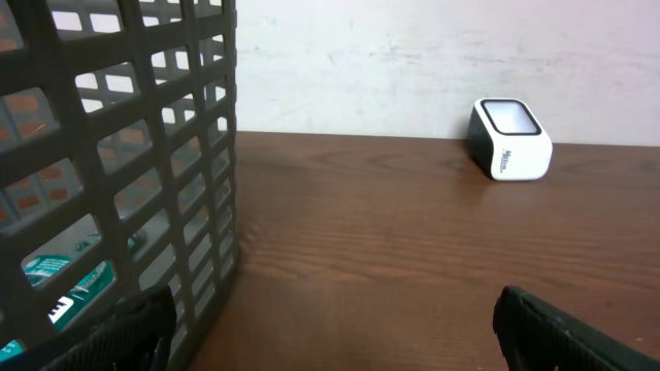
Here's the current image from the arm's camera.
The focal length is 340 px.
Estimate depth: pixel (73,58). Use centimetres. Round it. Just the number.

10

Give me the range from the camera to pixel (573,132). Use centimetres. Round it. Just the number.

60

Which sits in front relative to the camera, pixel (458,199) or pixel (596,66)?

pixel (458,199)

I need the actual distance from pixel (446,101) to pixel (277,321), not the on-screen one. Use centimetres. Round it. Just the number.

46

